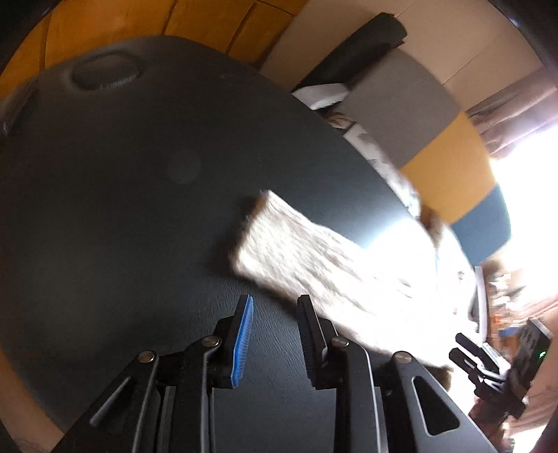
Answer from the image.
* **camera range to the dark table at (122, 209):** 0.138 m
* **camera range to point (295, 102):** 0.321 m
* **camera range to point (359, 190):** 0.287 m
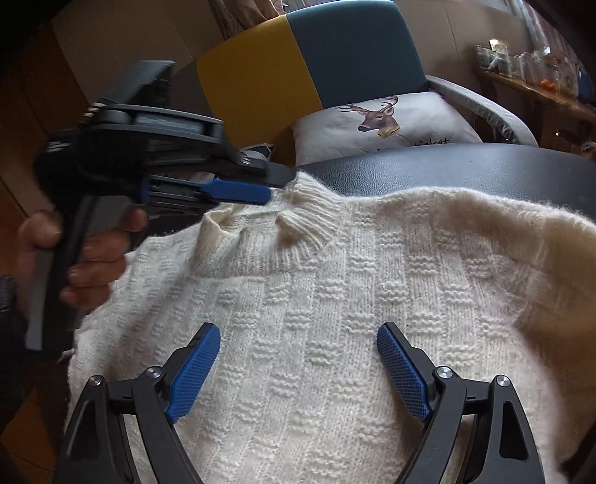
* **camera range to the cream knitted sweater at (335, 298):** 0.130 m
* **camera range to point (233, 123):** 0.685 m
* **camera range to point (237, 105):** 0.638 m
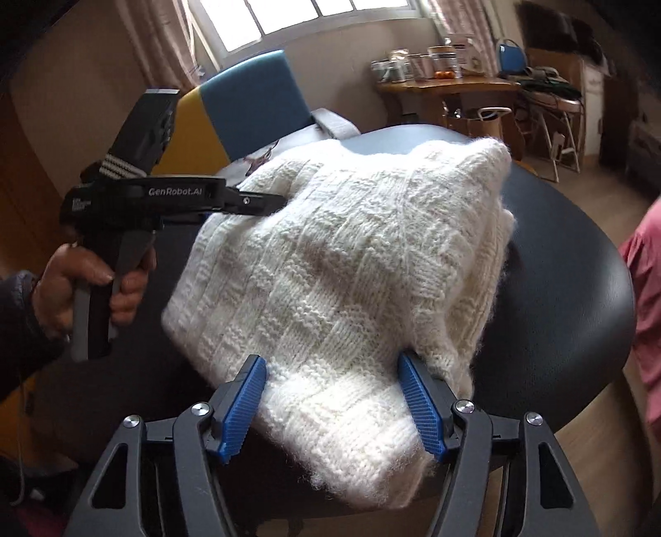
* **camera range to point (376, 346):** 0.119 m
* **camera range to point (257, 376):** 0.112 m
* **camera range to point (315, 311):** 0.129 m
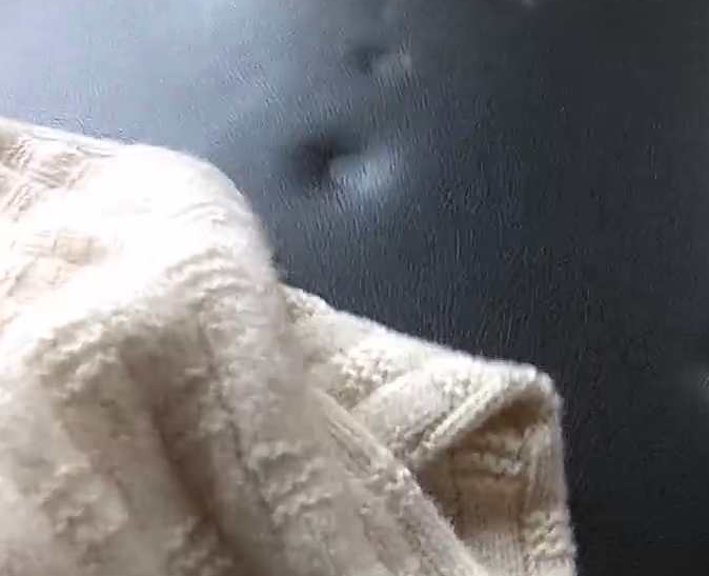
* **camera range to point (323, 244):** 0.197 m
* **camera range to the black tufted leather ottoman at (529, 163):** 0.212 m
* **camera range to point (636, 358):** 0.175 m
